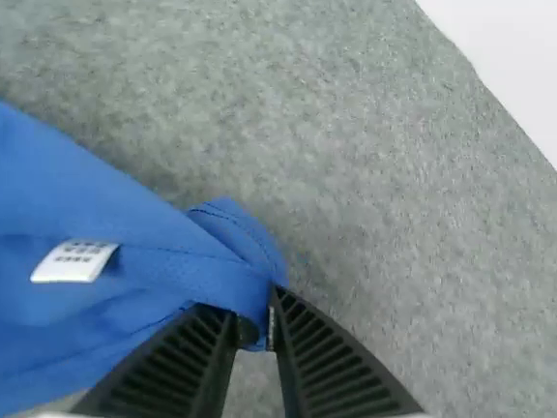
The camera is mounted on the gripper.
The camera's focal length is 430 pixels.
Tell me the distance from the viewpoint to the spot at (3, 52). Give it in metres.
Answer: Approx. 0.223 m
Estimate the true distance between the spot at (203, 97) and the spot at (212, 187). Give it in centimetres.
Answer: Approx. 5.4 cm
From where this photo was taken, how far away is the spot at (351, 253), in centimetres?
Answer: Approx. 28.8 cm
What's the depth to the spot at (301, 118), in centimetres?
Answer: Approx. 28.9 cm
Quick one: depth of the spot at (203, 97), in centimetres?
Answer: Approx. 26.3 cm
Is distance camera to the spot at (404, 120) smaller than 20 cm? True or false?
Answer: False
